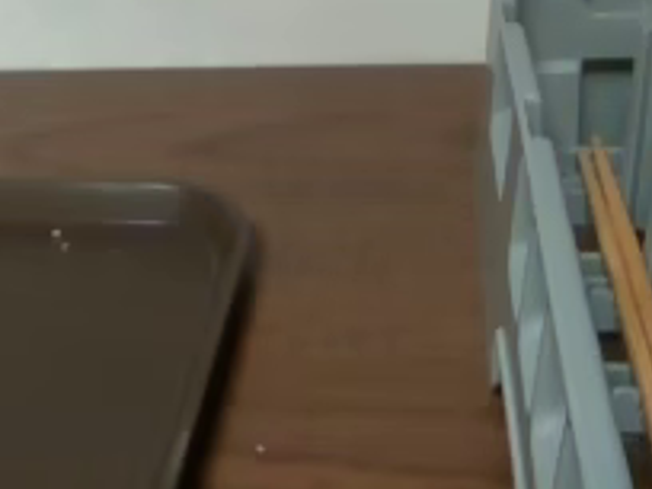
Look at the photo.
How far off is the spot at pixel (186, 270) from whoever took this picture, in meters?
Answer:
about 0.439m
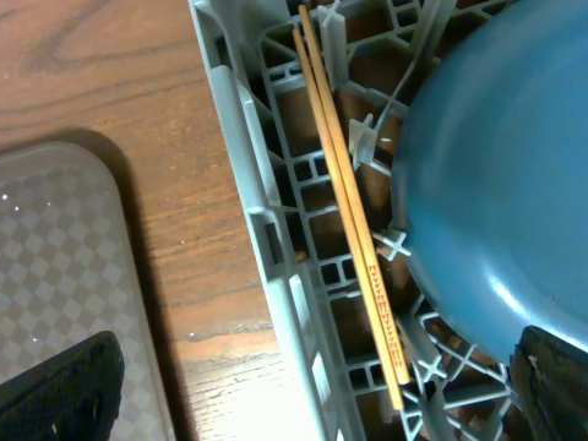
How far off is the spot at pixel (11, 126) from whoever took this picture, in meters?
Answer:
about 0.300m
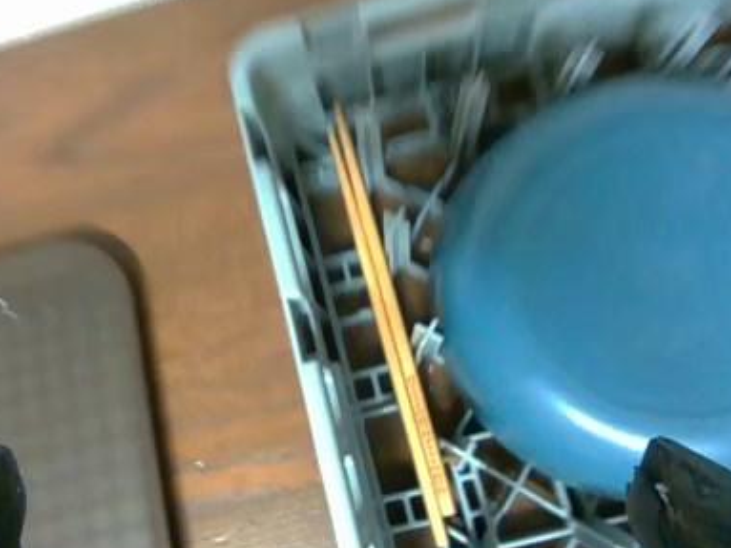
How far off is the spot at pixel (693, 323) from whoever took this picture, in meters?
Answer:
about 0.258m
